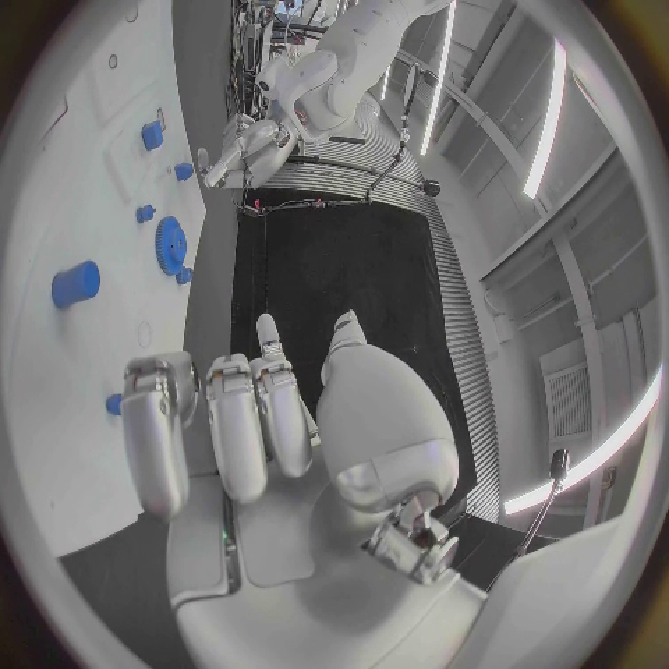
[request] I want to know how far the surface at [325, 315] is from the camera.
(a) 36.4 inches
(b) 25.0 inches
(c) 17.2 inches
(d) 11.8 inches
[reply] (a) 36.4 inches
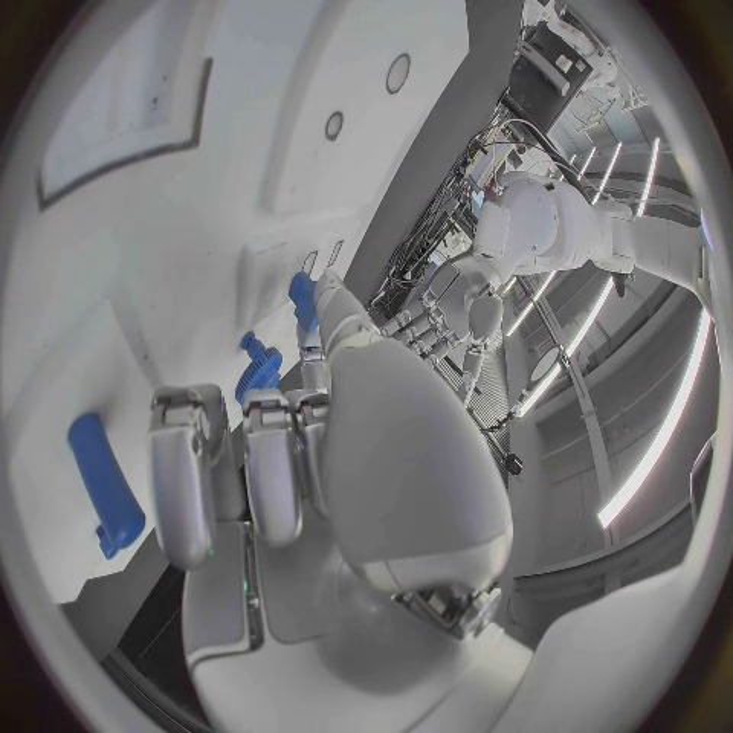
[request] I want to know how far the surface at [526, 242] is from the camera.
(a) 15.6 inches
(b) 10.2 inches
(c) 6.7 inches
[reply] (c) 6.7 inches
